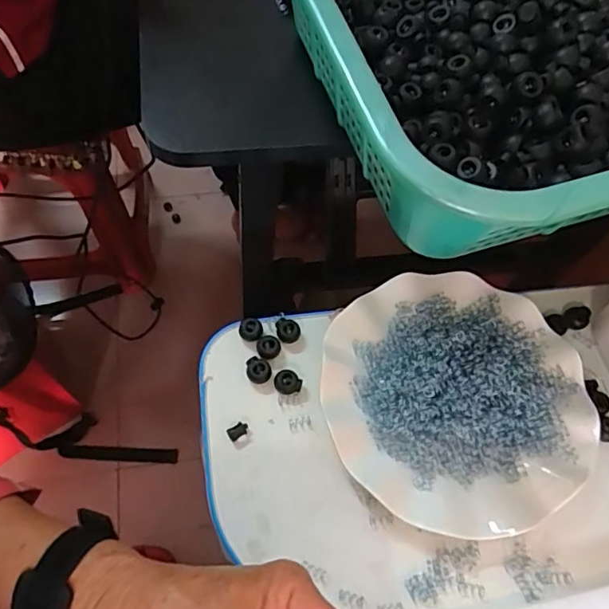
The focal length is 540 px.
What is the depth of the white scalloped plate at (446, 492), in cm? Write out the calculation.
Edges: (322, 409), (597, 410)
True size ≈ 19.3 cm
Size in the image = √((597 − 322)² + (410 − 409)²) = 275 px
Depth = focal length × true size ÷ size in the image = 540 × 19.3 ÷ 275 = 37.9 cm
